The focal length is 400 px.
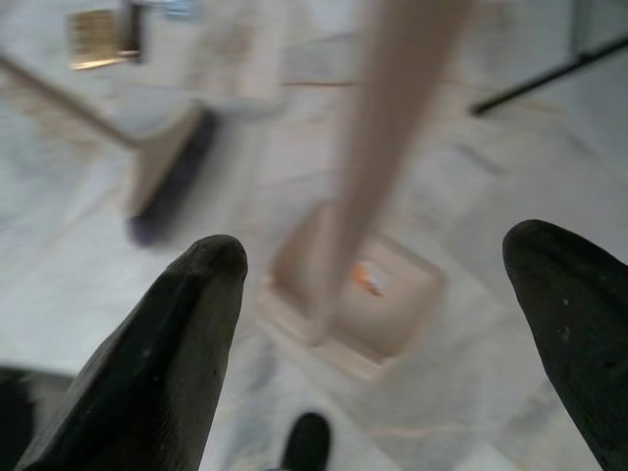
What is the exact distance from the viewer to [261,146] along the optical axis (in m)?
0.75

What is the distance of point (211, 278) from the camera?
0.07 metres

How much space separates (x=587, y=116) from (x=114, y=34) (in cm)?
96.1

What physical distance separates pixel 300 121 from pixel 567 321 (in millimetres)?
730

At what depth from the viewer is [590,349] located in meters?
0.07

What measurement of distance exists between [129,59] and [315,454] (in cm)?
80.3

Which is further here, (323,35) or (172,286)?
(323,35)

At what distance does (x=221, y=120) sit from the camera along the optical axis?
768 mm

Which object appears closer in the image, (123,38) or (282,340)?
(282,340)

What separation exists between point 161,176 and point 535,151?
68.4cm

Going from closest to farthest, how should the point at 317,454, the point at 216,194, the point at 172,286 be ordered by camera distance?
the point at 172,286 → the point at 317,454 → the point at 216,194

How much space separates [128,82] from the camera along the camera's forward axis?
790 mm

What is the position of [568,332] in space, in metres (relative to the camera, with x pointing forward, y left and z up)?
(0.076, -0.048, -0.019)

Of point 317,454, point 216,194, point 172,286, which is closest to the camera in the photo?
point 172,286

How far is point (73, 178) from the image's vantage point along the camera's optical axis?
751mm

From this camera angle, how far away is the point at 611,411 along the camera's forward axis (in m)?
0.07

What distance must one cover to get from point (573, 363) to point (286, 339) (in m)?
0.58

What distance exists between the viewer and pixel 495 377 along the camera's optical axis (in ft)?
2.00

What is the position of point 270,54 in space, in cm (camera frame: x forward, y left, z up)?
(80.8, 9.4, 35.6)

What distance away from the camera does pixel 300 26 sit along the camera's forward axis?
0.83 metres

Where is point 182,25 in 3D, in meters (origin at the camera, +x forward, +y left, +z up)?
(0.831, 0.282, 0.429)

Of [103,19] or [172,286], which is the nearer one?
[172,286]

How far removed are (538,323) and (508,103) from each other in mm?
817
